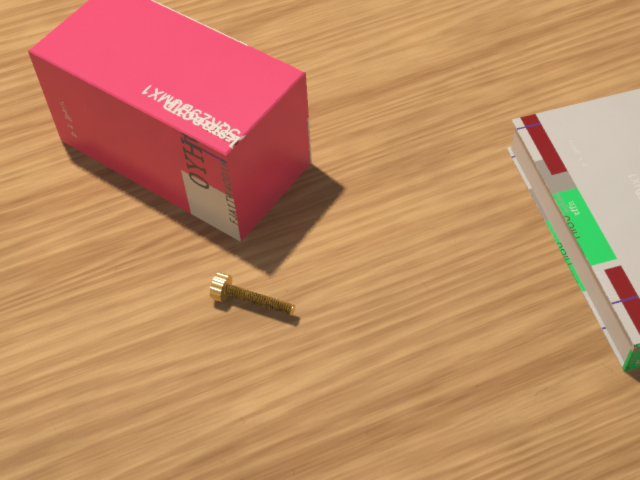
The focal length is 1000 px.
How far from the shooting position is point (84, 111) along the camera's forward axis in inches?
20.86

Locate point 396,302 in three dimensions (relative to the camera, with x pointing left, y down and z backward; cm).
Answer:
(-3.9, 3.2, -50.4)

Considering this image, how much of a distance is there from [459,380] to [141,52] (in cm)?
23.1

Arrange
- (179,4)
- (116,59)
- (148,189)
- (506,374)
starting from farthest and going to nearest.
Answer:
(179,4), (148,189), (116,59), (506,374)

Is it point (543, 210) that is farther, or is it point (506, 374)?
point (543, 210)

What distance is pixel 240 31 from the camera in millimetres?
625

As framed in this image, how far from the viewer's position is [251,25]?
628mm

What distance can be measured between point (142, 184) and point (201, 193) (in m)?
0.052

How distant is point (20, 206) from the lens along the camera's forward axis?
0.550 meters

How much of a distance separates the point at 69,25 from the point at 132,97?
6.7 cm

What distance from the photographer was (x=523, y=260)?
0.517m

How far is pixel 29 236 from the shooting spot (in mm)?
537

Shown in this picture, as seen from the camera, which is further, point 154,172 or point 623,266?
point 154,172

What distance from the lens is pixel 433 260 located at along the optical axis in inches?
20.42

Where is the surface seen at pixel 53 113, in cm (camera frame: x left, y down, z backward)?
(14.8, -7.0, -55.5)

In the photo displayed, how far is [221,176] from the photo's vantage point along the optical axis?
0.490 meters

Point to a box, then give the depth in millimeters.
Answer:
[177,108], 490 millimeters

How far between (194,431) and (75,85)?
0.617 feet
